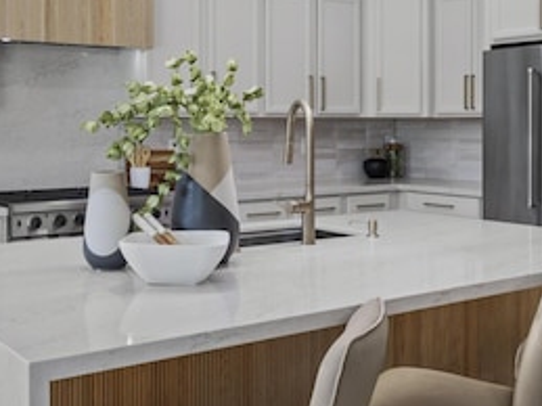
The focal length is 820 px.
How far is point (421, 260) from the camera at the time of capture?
7.27ft

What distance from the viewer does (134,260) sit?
71.8 inches

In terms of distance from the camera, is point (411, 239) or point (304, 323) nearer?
point (304, 323)

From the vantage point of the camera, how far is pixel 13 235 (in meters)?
3.88

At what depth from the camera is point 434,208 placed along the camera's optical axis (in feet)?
17.6

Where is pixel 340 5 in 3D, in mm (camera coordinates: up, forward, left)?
(1331, 5471, -463)

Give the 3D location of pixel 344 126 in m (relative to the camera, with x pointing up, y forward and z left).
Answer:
(0.56, 5.97, -0.53)

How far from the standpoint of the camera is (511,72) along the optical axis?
4498mm

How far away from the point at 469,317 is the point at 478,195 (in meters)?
2.31

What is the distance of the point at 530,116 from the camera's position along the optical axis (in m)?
4.39

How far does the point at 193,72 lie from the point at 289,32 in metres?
3.35

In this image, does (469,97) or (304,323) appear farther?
(469,97)

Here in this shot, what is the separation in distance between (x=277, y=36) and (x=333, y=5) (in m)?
0.53

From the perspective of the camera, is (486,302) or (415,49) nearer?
(486,302)

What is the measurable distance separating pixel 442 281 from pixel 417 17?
3762mm

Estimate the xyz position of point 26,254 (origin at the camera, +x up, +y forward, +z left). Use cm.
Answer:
(-14, 224, 67)

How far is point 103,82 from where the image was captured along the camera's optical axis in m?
4.73

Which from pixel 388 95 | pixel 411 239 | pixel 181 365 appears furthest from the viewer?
pixel 388 95

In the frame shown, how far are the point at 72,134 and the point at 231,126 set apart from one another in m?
1.15

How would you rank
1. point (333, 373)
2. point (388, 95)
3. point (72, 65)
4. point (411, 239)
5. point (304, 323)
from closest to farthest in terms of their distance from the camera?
point (333, 373)
point (304, 323)
point (411, 239)
point (72, 65)
point (388, 95)

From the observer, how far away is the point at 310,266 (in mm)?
2123

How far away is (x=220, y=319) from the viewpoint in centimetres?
155

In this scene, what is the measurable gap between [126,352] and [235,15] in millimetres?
3864
